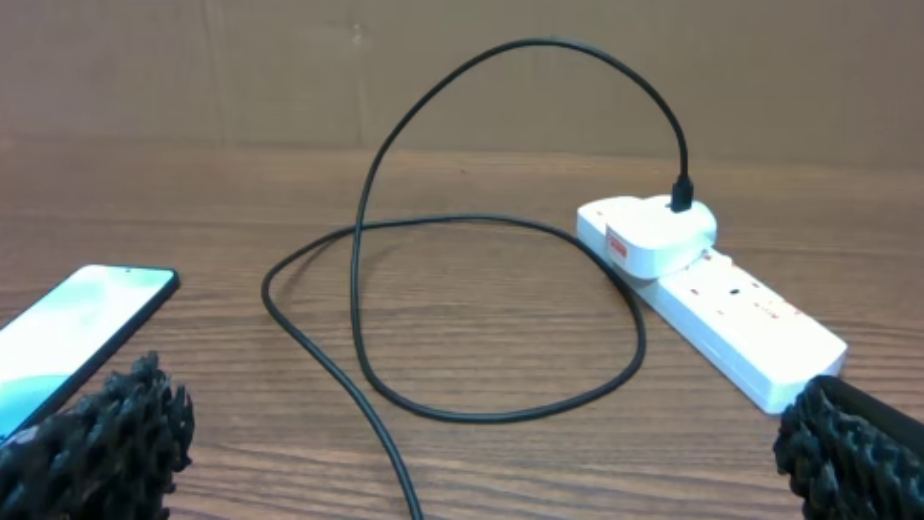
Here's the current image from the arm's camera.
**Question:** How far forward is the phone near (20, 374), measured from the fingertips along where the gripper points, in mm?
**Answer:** 189 millimeters

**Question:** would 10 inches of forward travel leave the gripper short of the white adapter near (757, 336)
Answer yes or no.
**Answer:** no

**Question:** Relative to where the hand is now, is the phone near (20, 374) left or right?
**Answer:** left

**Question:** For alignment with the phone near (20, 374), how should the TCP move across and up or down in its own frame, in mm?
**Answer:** 266 millimeters to the left, 168 millimeters down

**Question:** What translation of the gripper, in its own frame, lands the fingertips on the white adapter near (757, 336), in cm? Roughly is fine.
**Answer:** 14 centimeters to the right, 15 centimeters down, 21 centimeters forward

